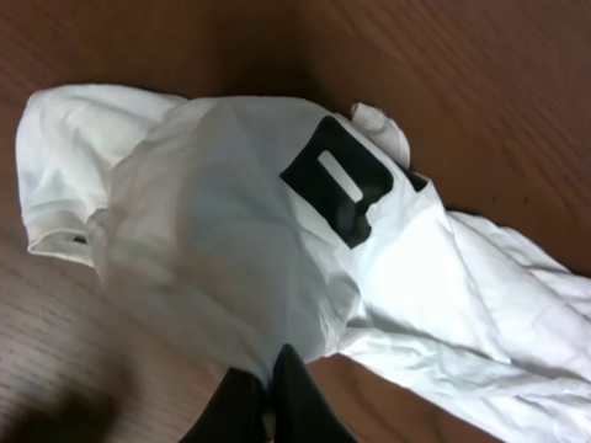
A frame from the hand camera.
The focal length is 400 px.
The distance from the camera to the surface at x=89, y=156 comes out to twenty-three centimetres.
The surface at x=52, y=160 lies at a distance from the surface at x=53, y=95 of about four centimetres.
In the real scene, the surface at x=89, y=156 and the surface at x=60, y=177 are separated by two centimetres, point to point.
